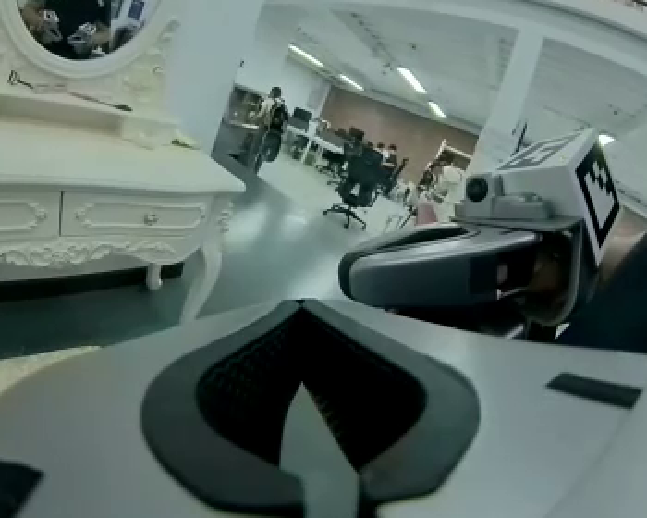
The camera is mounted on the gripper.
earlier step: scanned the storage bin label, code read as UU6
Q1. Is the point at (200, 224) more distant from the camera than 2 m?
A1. nope

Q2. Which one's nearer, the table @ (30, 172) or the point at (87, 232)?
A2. the table @ (30, 172)

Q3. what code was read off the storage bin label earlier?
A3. UU6

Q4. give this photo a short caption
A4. gripper view of a white dresser and open office

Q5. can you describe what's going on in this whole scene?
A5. a camera looks out over a gripper in a big, bright room, with an ornate white dressing table and mirror on the left. a second gripper-like device with a black and white marker on it is on the right. further back there are office chairs, desks and a few people under ceiling lights.

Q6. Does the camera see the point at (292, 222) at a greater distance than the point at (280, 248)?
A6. yep

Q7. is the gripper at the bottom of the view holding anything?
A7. it doesn't look like it's holding anything.

